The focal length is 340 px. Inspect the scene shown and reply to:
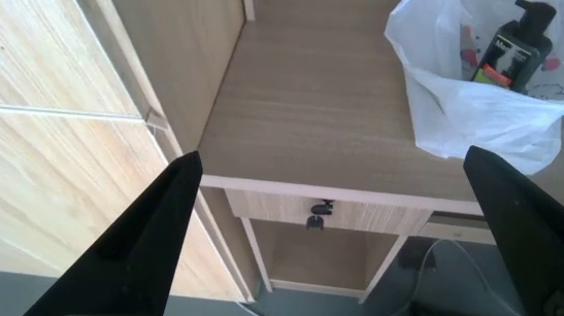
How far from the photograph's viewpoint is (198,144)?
43.9cm

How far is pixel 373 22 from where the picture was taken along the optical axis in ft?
1.922

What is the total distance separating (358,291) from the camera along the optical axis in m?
0.867

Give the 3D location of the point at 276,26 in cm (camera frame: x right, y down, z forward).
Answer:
(-0.9, -21.7, 58.3)

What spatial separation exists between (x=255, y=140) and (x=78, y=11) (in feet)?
0.772

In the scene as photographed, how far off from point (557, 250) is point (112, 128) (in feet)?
1.153

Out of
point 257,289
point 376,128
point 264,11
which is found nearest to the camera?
point 376,128

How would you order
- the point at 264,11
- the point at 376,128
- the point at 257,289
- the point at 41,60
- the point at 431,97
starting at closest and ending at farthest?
1. the point at 41,60
2. the point at 431,97
3. the point at 376,128
4. the point at 264,11
5. the point at 257,289

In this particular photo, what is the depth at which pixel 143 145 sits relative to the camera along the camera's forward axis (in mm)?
357

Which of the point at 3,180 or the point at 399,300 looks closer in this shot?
the point at 3,180

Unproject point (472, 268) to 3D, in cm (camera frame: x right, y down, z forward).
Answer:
(56.5, 32.8, 98.2)

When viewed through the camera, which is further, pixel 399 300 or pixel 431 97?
pixel 399 300

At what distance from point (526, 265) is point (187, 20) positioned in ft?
1.229

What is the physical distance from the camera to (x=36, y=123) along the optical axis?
0.350 meters

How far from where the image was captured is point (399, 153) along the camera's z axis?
1.372 ft

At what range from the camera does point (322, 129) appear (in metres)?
0.446

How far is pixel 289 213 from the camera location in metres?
0.482

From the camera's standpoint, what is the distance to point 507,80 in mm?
428

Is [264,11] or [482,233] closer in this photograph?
[482,233]

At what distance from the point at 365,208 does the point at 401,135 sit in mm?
106

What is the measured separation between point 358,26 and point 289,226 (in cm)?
57.5

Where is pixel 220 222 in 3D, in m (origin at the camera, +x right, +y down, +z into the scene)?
(-0.099, 0.104, 0.549)

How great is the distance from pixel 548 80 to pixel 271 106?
0.341 meters
